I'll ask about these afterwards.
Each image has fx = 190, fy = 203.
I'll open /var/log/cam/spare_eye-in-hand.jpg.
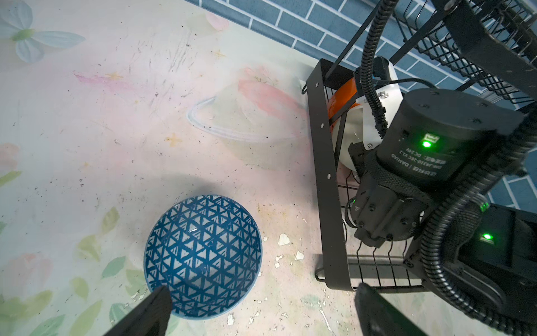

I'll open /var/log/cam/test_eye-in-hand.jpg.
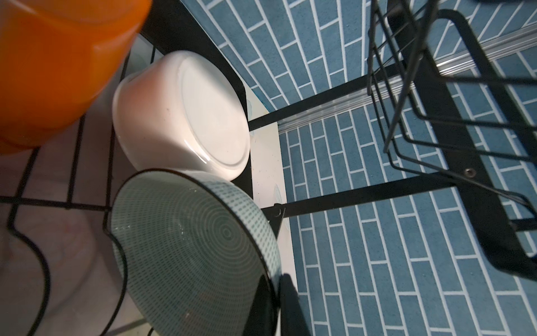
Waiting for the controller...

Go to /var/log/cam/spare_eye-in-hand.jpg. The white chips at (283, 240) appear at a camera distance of 30.4 centimetres.
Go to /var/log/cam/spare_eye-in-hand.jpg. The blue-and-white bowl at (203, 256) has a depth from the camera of 23.7 centimetres.
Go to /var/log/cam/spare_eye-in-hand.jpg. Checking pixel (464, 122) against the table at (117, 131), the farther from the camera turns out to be the table at (117, 131).
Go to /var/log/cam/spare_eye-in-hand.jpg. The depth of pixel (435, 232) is 11.7 centimetres.
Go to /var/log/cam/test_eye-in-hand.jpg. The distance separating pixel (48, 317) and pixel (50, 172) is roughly 7.6 centimetres.
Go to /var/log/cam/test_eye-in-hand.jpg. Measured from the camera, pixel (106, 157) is 14.2 centimetres away.
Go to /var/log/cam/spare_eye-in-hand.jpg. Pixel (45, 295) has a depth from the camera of 19.6 centimetres.
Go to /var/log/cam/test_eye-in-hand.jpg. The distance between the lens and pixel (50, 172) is 11.4 centimetres.
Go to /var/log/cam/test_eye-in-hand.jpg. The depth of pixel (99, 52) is 7.2 centimetres.
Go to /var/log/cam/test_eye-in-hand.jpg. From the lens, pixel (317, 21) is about 35.1 centimetres away.
